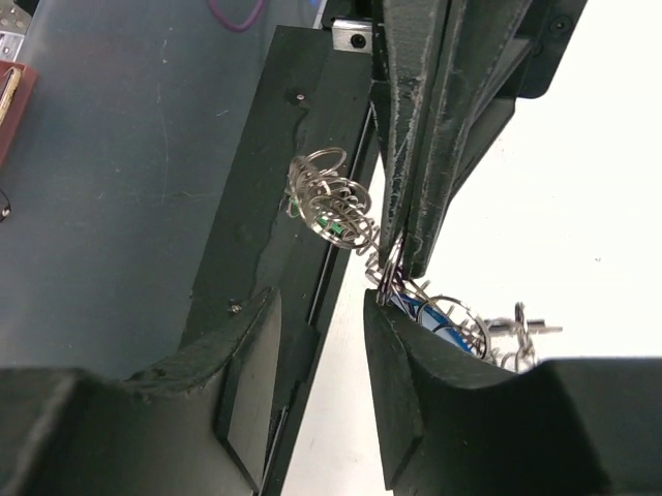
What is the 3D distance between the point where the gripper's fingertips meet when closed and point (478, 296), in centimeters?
27.6

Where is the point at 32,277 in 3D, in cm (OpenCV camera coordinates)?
(-36.6, 3.8, 49.8)

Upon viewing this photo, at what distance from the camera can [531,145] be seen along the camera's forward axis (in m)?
0.397

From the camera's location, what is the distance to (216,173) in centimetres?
46.6

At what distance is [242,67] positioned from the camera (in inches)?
19.04

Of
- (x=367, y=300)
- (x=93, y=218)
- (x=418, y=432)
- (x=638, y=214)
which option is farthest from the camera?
(x=93, y=218)

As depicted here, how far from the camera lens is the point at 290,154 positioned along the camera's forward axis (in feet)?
1.476

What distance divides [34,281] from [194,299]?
0.222 metres

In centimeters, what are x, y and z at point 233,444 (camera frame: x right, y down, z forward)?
(-1.8, 3.7, 7.5)

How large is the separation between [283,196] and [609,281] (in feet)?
1.060

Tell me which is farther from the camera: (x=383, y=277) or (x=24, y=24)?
(x=24, y=24)

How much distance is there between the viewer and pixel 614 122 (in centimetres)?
38.4

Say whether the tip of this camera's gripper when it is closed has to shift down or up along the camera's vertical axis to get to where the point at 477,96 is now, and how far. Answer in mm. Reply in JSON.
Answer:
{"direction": "up", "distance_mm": 54}

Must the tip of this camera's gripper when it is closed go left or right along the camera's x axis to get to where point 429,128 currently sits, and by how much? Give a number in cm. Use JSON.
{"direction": "right", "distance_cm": 2.7}

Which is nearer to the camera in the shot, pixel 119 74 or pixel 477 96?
pixel 477 96

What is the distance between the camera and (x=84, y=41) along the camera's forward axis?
0.546 m

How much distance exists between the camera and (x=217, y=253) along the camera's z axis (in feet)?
1.471

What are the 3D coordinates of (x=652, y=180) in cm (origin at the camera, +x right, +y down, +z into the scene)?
(29.5, -6.1, 36.8)

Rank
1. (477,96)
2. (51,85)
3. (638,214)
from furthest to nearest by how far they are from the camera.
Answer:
(51,85) → (638,214) → (477,96)

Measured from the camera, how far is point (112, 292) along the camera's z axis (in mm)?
469

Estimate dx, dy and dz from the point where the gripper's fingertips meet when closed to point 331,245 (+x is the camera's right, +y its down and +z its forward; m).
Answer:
(0.006, -0.020, 0.276)

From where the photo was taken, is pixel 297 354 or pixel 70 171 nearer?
pixel 297 354

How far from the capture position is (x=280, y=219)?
439mm

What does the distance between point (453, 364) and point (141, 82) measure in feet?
1.830

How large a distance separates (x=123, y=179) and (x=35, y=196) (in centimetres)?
13.1

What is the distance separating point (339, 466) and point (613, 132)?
16.14 inches

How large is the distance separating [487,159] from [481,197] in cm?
4.0
